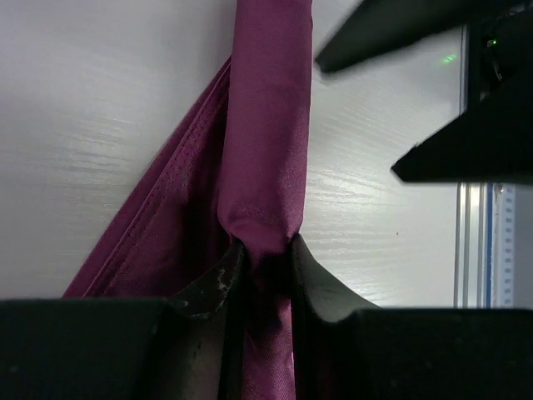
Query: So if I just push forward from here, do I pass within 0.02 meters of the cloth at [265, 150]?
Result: no
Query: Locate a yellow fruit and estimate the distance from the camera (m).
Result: not in frame
